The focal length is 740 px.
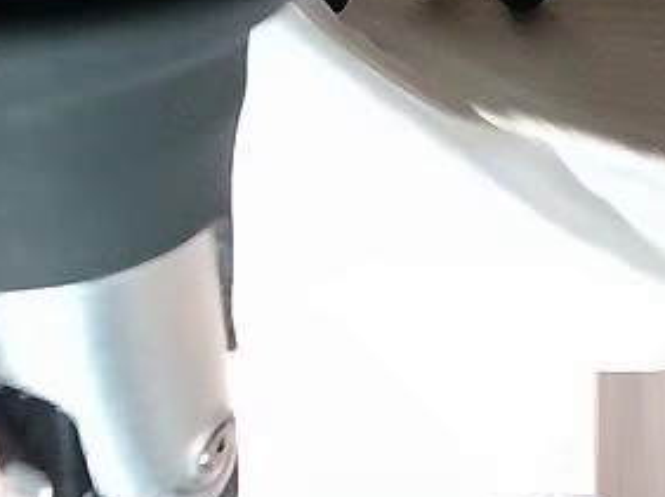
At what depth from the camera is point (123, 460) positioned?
4.13 inches

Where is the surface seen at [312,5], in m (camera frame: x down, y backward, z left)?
(-0.050, -0.150, 0.004)

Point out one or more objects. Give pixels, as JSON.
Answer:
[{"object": "pillow", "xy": [484, 253]}]

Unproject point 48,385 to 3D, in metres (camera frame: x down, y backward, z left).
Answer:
(0.015, -0.094, 0.032)

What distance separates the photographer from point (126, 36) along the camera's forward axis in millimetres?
64

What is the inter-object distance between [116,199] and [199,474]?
53 millimetres

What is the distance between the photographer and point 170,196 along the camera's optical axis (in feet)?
0.264

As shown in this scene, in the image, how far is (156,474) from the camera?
0.358 ft

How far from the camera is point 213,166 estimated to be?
8.2 cm

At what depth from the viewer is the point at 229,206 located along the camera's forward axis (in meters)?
0.090

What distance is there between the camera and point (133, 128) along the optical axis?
7.2 centimetres

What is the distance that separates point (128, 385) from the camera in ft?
0.316

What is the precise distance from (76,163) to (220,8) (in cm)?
2.0
